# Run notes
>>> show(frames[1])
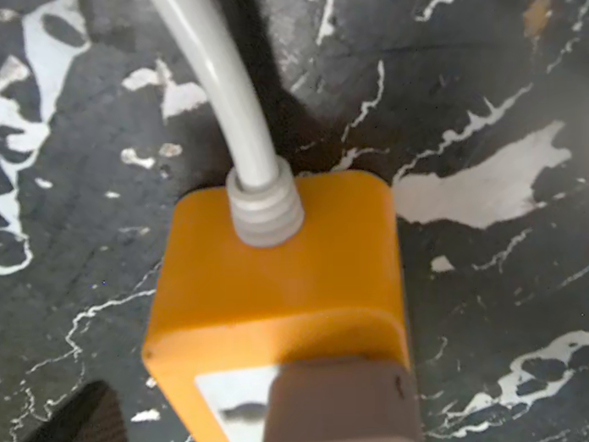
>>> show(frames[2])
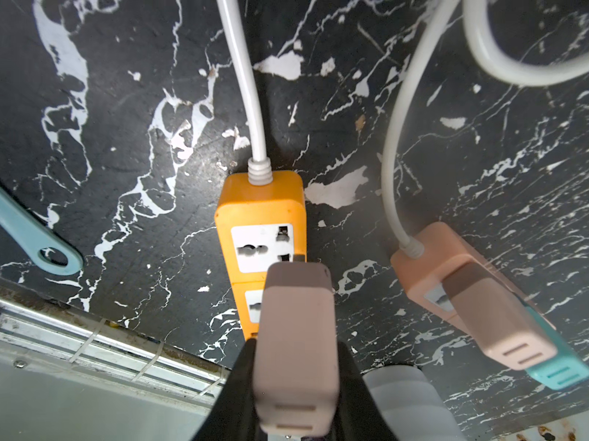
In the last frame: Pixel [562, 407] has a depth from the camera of 41.2 cm.
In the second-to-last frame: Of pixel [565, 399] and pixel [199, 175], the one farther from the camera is pixel [565, 399].
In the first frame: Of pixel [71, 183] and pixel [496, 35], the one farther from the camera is pixel [71, 183].
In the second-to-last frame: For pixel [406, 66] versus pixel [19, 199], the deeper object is pixel [19, 199].
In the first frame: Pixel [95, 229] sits 13.9 cm from the camera.
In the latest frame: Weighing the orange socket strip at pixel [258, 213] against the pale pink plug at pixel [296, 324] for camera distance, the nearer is the pale pink plug.
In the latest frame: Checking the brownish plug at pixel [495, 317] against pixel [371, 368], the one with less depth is the brownish plug at pixel [495, 317].
